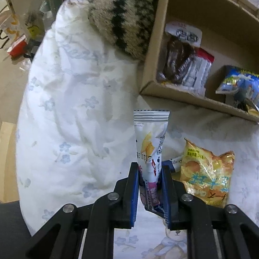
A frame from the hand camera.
Relative to the camera, is the spot at (x=33, y=118) farther off than the yellow crinkled chip bag seen at (x=206, y=174)? True or false? Answer: true
From where this photo was taken, how far away is the spot at (x=254, y=152)? Answer: 21.8 cm
Straight-line distance, the spot at (x=216, y=163) to the yellow crinkled chip bag seen at (x=206, y=174)? Answer: 2.2 cm
Based on this photo, what's the distance between the dark brown packet seen at (x=177, y=61) and the spot at (x=77, y=28)? Answer: 22.0 cm
Which is farther from the spot the photo was taken from, the spot at (x=216, y=163) or the spot at (x=36, y=132)? Answer: the spot at (x=36, y=132)
